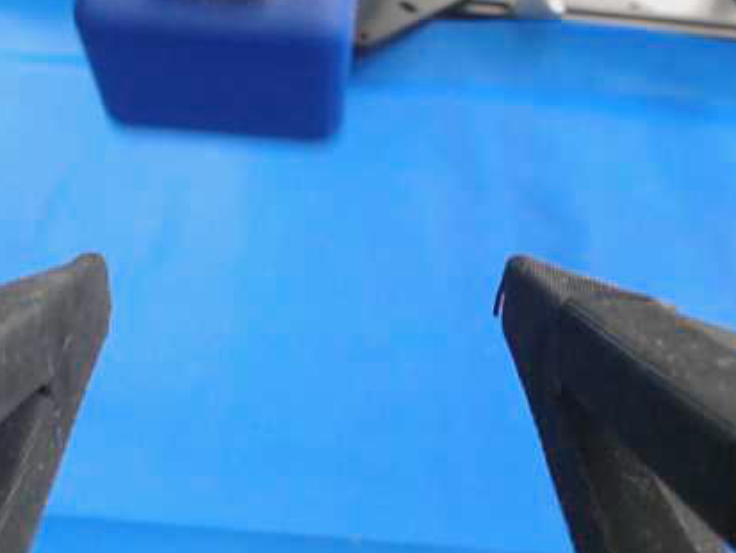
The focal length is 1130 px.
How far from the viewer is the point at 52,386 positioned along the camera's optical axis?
0.465 feet

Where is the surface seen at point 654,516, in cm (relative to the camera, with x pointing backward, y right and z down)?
(-13.4, 3.3, 2.7)

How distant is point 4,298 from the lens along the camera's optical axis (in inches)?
5.32

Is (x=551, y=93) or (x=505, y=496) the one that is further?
(x=551, y=93)

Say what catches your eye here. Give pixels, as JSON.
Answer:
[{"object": "block", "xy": [214, 18]}]

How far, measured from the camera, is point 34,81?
573mm

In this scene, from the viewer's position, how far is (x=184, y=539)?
419 millimetres

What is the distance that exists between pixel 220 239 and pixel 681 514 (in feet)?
1.32

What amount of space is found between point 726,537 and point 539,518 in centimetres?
35.9

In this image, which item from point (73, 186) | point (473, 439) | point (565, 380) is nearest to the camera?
point (565, 380)

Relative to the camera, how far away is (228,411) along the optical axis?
0.46 metres

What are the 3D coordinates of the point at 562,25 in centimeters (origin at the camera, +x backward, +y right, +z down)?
(-63.0, 10.7, -13.8)

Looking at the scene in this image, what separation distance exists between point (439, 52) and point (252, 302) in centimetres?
20.2

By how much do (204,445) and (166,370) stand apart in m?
0.04

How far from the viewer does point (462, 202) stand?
1.834ft

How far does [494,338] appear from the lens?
50.6cm

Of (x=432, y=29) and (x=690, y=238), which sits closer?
(x=690, y=238)

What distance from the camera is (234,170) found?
0.55 meters
